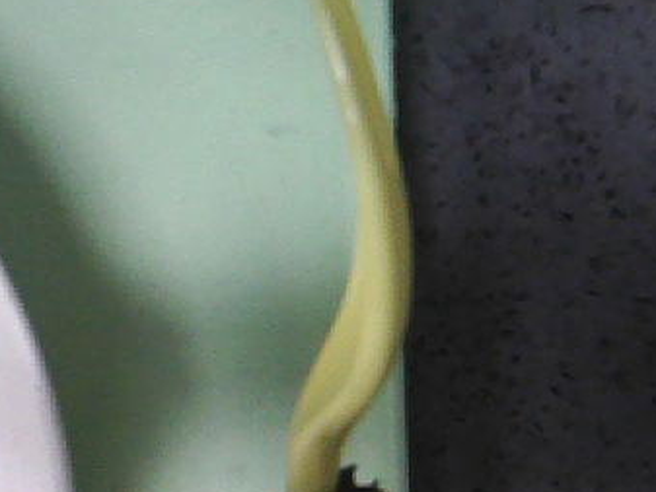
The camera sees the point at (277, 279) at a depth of 177 millimetres.
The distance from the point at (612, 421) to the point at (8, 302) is 111 millimetres.
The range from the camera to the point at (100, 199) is 177 millimetres.
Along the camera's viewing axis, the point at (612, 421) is 181 millimetres out.
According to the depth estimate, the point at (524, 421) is 181 millimetres from the camera.
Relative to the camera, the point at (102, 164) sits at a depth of 177 millimetres.
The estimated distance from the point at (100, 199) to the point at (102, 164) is 6 millimetres.
